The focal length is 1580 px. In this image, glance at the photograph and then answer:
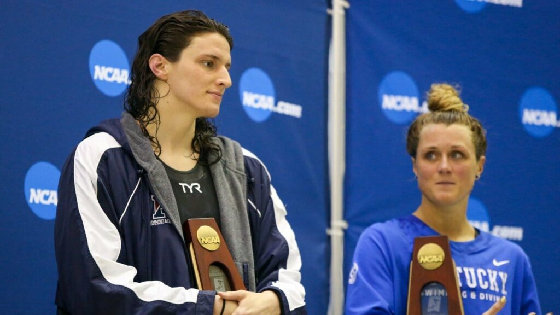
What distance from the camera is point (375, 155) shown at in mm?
6848

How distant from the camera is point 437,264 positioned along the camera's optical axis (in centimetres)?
480

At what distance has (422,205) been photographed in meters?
5.23

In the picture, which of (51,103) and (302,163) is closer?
(51,103)

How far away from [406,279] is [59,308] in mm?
1278

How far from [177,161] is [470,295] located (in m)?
1.08

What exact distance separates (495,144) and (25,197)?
285cm

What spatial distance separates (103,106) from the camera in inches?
216

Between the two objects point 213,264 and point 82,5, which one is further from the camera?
point 82,5

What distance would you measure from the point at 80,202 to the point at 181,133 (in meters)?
0.61

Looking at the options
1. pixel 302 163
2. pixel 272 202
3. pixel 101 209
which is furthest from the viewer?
pixel 302 163

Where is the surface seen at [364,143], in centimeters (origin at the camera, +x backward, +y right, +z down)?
(-684, 36, -6)

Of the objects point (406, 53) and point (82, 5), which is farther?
point (406, 53)

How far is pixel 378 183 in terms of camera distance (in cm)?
681

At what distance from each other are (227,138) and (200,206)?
478 mm

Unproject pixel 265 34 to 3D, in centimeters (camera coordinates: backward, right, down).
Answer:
(-646, -6, -50)

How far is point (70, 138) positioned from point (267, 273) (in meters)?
1.17

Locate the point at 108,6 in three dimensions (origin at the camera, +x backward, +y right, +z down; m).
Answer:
(-5.55, -0.60, -0.53)

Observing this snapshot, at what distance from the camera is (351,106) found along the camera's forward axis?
22.6ft

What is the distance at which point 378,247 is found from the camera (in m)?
4.91

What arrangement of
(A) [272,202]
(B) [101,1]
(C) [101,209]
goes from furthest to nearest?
(B) [101,1] > (A) [272,202] > (C) [101,209]

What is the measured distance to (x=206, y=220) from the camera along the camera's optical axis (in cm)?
423

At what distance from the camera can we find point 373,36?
6922mm
